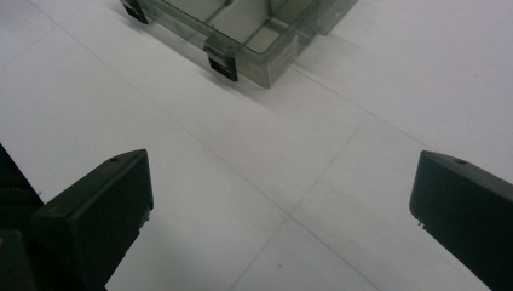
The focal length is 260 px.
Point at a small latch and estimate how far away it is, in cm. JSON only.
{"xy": [222, 60], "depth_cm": 18.9}
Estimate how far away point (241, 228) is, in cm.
16.9
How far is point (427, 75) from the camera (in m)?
0.193
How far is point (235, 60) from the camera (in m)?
0.191
